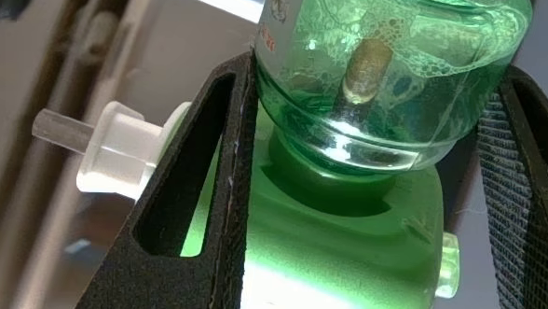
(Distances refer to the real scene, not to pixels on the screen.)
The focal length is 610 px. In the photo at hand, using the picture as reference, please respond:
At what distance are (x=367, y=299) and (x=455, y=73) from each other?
4.3cm

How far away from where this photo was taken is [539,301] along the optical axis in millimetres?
78

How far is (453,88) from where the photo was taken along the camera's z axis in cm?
9.3

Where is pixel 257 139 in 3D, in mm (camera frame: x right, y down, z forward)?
(-3, -3, 113)

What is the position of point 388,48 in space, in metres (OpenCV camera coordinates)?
(0.017, -0.016, 0.089)

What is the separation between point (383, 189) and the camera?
0.112 metres

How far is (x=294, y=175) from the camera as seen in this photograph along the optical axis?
0.360 ft

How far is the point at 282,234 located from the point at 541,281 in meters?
0.045

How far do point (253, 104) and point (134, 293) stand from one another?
4.5 centimetres

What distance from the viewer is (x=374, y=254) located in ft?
0.357

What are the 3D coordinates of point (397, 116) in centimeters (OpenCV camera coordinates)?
(2.0, -0.6, 9.5)

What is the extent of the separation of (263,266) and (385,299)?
22 mm

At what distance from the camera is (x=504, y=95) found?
0.325 ft

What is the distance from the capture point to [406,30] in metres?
0.086

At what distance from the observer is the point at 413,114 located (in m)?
0.095

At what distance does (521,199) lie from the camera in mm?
86

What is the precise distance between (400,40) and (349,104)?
14mm

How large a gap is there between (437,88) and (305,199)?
0.032 meters
